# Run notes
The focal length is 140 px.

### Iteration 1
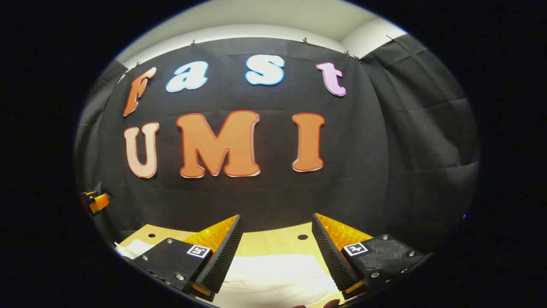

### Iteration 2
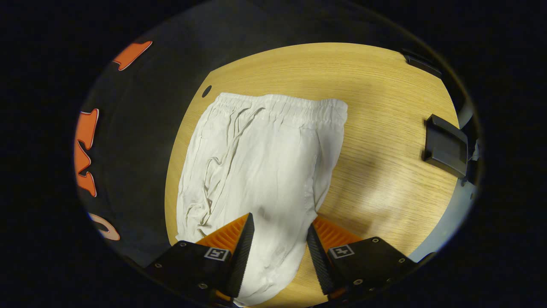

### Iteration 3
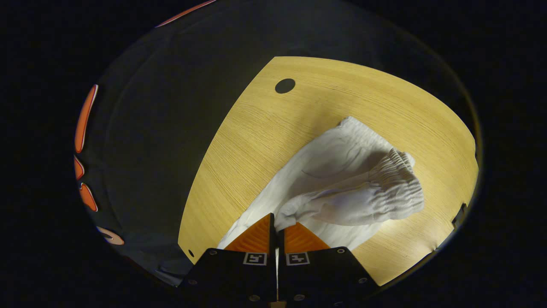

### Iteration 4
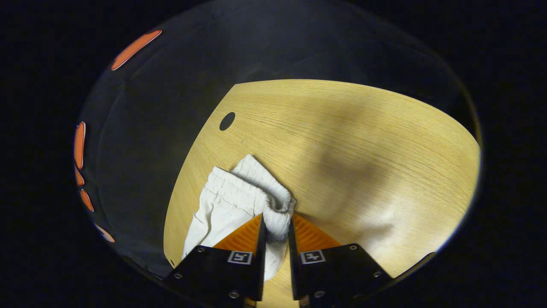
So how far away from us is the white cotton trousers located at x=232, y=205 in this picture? ~17.8 cm
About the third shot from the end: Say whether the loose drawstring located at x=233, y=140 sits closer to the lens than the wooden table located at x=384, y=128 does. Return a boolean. false
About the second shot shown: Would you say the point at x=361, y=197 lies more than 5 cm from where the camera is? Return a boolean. true
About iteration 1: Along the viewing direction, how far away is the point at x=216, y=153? ~60.8 cm
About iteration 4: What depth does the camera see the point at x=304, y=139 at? ~17.7 cm
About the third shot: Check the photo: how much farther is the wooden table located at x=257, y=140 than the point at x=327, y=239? ~15.1 cm
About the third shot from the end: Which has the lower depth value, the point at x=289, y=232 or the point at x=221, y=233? the point at x=221, y=233
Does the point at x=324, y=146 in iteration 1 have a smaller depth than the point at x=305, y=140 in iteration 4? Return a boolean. false
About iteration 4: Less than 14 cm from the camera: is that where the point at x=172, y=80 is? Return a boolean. false
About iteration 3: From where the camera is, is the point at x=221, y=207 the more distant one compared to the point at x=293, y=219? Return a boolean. true
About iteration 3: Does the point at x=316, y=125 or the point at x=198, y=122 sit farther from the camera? the point at x=198, y=122
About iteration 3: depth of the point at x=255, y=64 ~36.1 cm
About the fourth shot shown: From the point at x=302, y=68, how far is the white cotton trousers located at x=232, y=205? ~57.2 cm
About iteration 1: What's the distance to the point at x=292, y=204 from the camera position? ~72.7 cm
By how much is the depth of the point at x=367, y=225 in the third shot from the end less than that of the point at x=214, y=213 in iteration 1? 51.3 cm
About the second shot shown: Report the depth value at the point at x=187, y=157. ~30.7 cm
